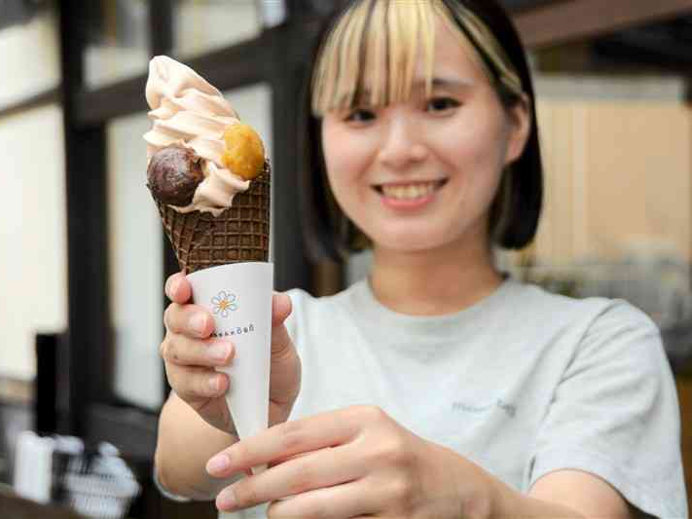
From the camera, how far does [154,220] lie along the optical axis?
439 cm

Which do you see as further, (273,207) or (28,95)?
(28,95)

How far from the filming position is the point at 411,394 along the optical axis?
4.01 ft

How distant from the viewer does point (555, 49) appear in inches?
182

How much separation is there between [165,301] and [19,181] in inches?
75.6

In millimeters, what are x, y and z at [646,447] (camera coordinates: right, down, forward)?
(375, 234, 1139)

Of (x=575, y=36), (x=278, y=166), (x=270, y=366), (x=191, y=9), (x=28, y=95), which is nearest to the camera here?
(x=270, y=366)

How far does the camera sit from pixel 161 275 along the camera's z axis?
434 centimetres

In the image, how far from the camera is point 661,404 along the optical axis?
1.16 m

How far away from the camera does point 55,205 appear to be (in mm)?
4908

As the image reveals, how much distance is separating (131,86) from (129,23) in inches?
16.5

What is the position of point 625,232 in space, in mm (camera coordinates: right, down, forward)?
(2329, -227, 7624)

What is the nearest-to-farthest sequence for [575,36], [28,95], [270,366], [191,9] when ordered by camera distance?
[270,366]
[575,36]
[191,9]
[28,95]

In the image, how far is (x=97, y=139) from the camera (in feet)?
15.5

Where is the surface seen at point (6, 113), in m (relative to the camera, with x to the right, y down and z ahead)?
(-1.94, -0.83, 5.24)

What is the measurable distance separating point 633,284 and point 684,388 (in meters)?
3.40

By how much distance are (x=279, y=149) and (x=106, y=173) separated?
5.88 ft

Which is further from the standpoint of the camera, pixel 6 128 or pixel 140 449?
pixel 6 128

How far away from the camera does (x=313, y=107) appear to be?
4.41ft

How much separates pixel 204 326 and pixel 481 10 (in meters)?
0.62

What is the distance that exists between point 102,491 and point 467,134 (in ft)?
8.56

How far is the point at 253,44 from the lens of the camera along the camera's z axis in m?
3.43

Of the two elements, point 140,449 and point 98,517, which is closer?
point 98,517
